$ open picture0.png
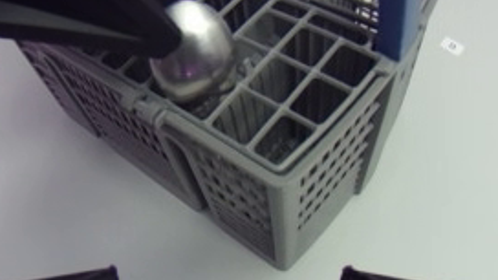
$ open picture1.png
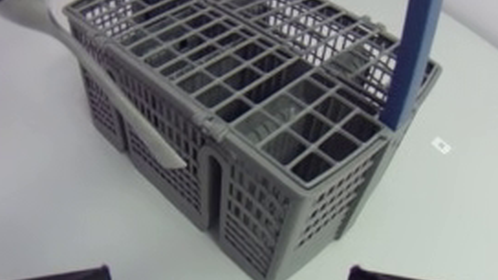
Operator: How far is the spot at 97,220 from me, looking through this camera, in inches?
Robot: 11.3
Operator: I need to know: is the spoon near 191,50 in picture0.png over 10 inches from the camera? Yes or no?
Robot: no
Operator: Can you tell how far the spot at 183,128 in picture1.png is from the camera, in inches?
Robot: 8.8
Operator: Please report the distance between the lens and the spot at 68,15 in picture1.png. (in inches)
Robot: 10.1
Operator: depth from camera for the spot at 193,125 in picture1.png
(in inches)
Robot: 8.3
